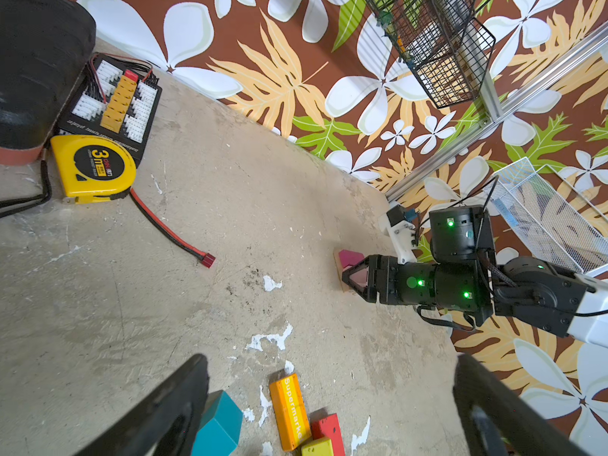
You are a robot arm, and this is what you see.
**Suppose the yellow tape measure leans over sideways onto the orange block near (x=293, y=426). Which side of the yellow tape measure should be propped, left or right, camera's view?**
Right.

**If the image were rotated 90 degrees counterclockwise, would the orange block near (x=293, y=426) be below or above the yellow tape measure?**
Above.

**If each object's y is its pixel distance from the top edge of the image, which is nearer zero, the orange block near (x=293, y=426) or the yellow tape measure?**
The yellow tape measure.

